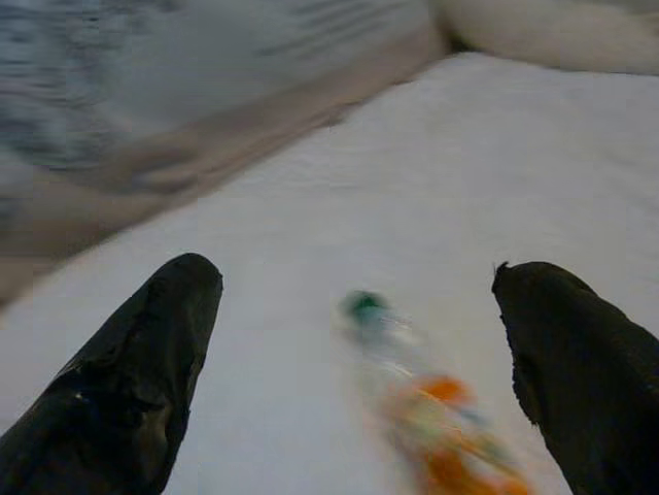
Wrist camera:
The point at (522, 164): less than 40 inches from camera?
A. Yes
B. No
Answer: A
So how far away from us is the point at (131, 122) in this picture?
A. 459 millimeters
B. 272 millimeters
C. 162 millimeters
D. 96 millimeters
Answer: A
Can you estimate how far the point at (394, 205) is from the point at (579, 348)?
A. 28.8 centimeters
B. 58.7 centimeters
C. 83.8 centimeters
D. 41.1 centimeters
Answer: D
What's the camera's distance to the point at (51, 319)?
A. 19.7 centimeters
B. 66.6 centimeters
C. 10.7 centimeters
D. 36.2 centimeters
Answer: D
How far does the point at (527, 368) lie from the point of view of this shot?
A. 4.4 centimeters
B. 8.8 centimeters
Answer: B
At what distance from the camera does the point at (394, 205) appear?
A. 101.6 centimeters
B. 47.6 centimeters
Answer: B
